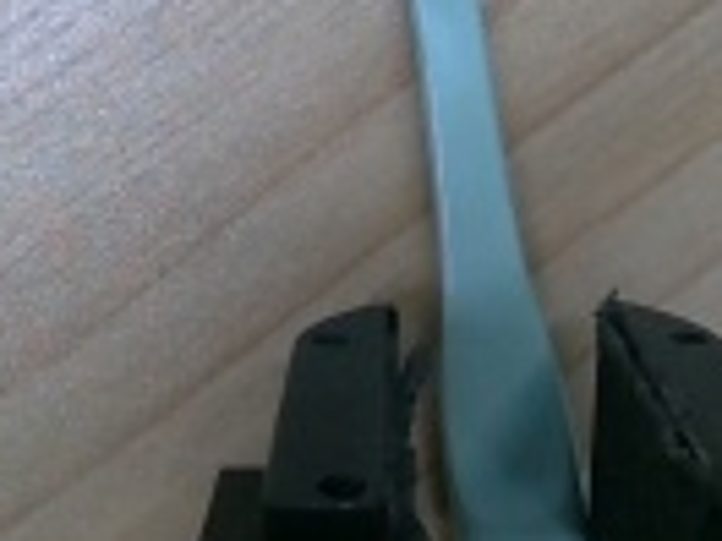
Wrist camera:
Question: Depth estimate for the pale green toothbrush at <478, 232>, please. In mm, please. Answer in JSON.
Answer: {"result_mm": 105}

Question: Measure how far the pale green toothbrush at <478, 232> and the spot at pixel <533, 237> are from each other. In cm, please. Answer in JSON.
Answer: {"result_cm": 0.6}

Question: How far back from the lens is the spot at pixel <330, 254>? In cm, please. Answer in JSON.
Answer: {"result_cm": 11.1}

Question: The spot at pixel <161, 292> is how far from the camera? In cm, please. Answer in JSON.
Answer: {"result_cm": 11.1}

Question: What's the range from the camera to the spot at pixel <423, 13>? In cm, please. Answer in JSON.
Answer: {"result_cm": 10.6}

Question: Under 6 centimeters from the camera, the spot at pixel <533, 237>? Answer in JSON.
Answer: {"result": false}

